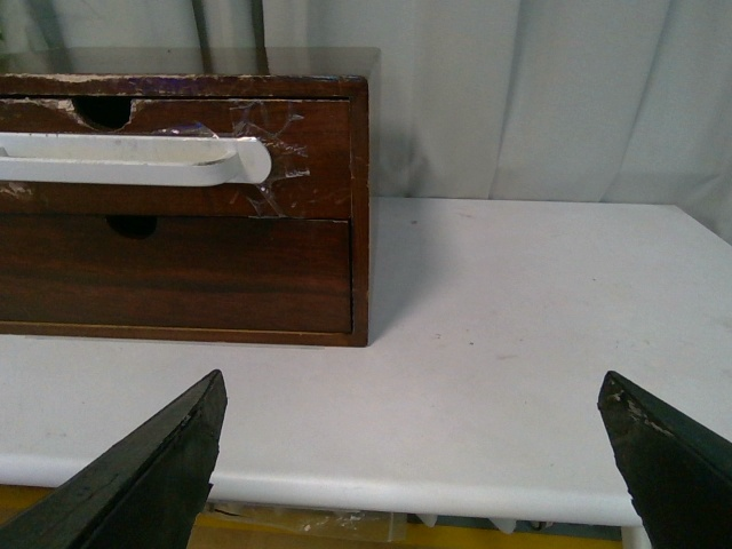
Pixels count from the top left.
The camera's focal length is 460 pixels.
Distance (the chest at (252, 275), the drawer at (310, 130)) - 123mm
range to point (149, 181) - 277mm
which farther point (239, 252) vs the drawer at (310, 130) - point (239, 252)
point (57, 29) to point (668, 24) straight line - 744mm
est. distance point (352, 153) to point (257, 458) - 208mm
